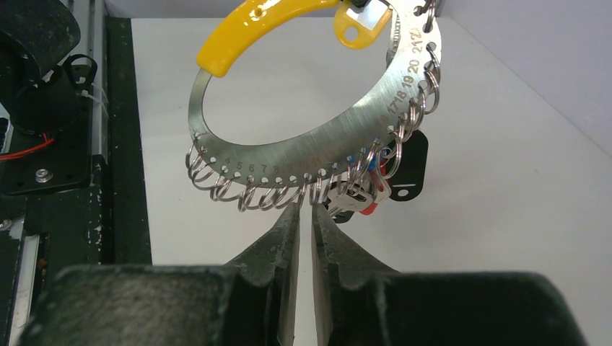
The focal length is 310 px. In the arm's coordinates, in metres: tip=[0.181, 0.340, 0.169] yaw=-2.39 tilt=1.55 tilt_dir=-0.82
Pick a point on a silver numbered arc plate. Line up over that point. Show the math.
Silver numbered arc plate: at (289, 158)
Going straight down, the gripper lands at: (278, 304)
Error right in the image ≈ -0.009 m (measured in the arm's xy plane; from this camera angle, the point appears right of the landing spot)
Error up in the image ≈ 0.018 m
Image right, in the arm's axes = (cos(yaw), sin(yaw)) = (cos(-2.39), sin(-2.39)) = (-0.731, -0.683)
Image up, in the arm's axes = (-sin(yaw), cos(yaw)) = (0.683, -0.731)
Move = error right * image right + error up * image up = -0.009 * (-0.731, -0.683) + 0.018 * (0.683, -0.731) = (0.019, -0.007) m
Target = tip + move = (0.181, 0.340) + (0.019, -0.007) = (0.200, 0.333) m
Distance to move = sqrt(0.019^2 + (-0.007)^2) = 0.02025 m
Lined up already (within 0.02 m)? 0.02025 >= 0.02, so no
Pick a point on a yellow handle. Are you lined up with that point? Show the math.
Yellow handle: at (260, 14)
Going straight down, the gripper lands at: (278, 304)
Error right in the image ≈ -0.029 m
Error up in the image ≈ 0.064 m
Image right, in the arm's axes = (cos(yaw), sin(yaw)) = (cos(-2.39), sin(-2.39)) = (-0.731, -0.683)
Image up, in the arm's axes = (-sin(yaw), cos(yaw)) = (0.683, -0.731)
Move = error right * image right + error up * image up = -0.029 * (-0.731, -0.683) + 0.064 * (0.683, -0.731) = (0.065, -0.027) m
Target = tip + move = (0.181, 0.340) + (0.065, -0.027) = (0.246, 0.313) m
Distance to move = sqrt(0.065^2 + (-0.027)^2) = 0.070 m
Lined up (within 0.02 m)? 0.070 >= 0.02, so no
